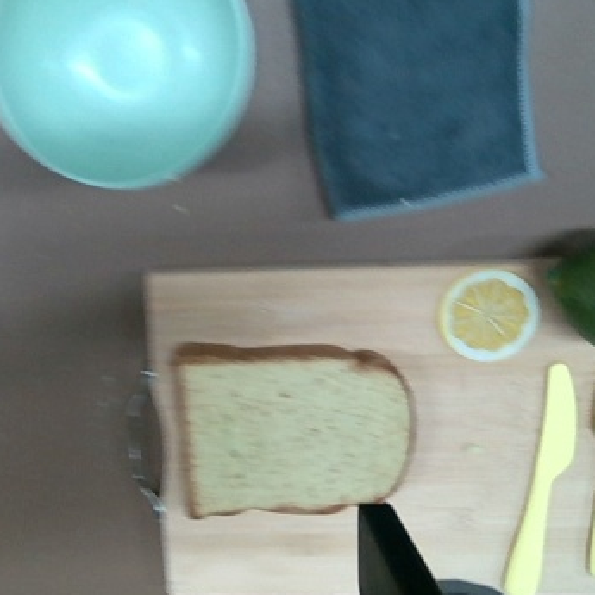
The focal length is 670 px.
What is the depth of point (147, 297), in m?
0.415
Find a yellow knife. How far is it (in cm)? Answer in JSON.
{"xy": [557, 425], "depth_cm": 41.7}
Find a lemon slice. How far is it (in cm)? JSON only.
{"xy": [488, 316], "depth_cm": 39.8}
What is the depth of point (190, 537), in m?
0.460
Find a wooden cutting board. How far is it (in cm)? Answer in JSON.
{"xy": [457, 501], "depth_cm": 43.9}
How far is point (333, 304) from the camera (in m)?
0.407
